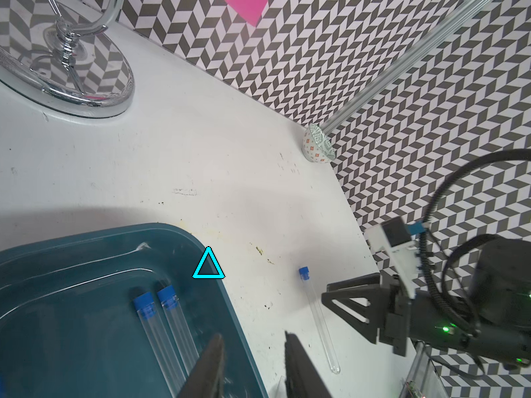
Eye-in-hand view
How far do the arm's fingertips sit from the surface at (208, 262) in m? Approximately 0.120 metres.
